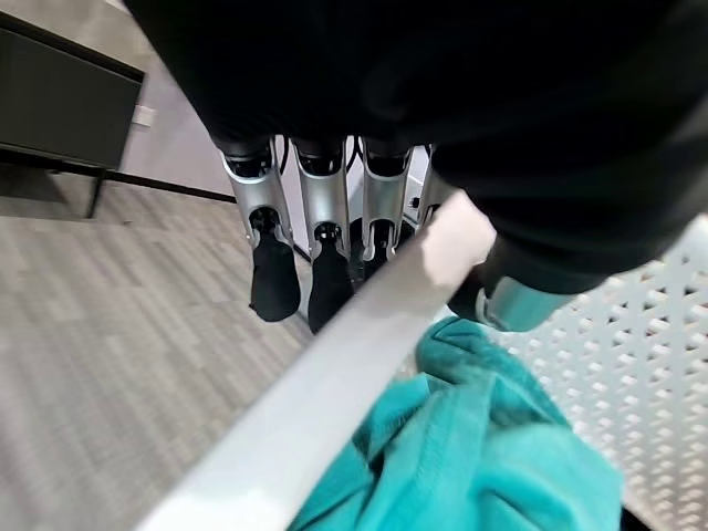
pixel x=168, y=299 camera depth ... 113cm
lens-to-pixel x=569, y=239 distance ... 7cm
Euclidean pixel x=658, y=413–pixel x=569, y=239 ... 22cm
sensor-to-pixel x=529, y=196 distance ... 6cm
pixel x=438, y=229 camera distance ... 11cm
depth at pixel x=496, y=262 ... 9cm
